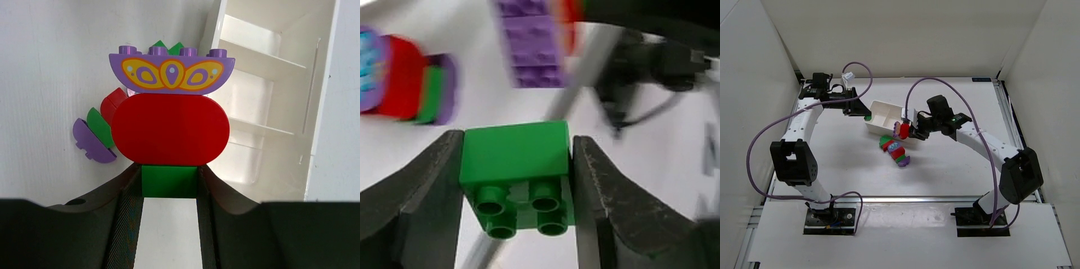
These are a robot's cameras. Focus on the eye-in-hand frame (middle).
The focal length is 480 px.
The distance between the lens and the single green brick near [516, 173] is 13.3 centimeters.
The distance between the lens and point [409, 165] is 11.4 centimeters.
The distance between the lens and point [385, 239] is 7.4 centimeters.
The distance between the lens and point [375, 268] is 6.8 centimeters.
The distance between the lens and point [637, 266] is 5.1 centimeters.
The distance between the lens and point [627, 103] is 73.9 centimeters.
